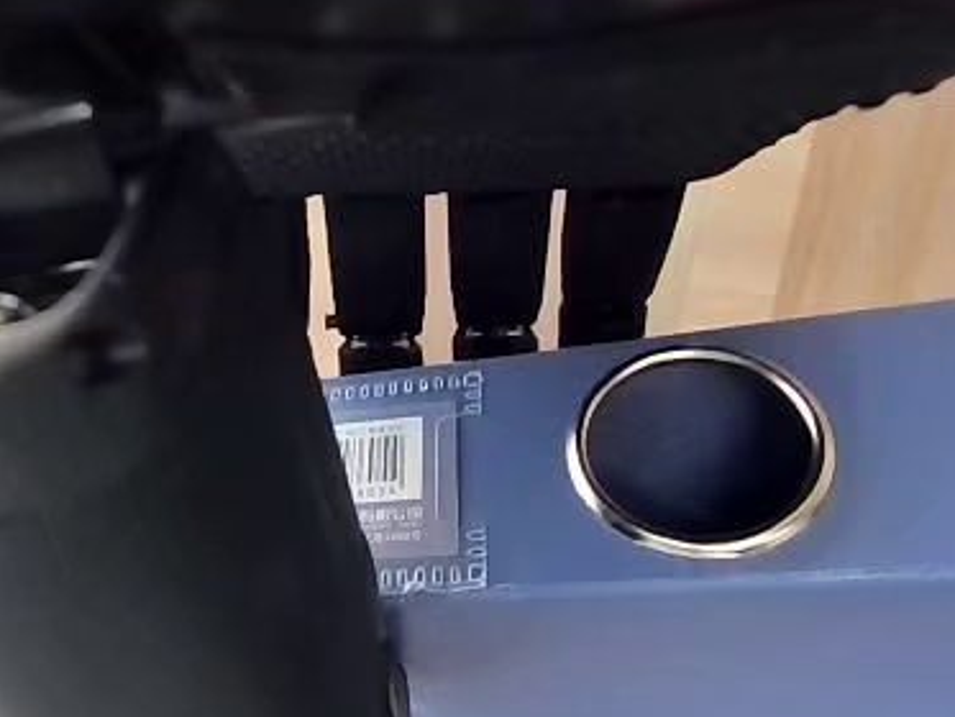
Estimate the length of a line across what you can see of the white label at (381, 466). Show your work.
Physical size ~ 1.1 cm
Opposite edges: (378, 422), (384, 501)
Size in pixels = sqrt((384 - 378)**2 + (501 - 422)**2) = 79 px
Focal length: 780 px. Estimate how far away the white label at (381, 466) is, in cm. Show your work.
Depth = focal length * physical size / size in pixels = 780 * 1.1 / 79 = 10.9 cm
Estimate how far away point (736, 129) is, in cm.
6.4
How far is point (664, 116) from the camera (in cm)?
6.2
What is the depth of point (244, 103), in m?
0.058
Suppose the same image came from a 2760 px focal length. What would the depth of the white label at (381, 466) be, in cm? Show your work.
Depth = focal length * physical size / size in pixels = 2760 * 1.1 / 79 = 38.4 cm
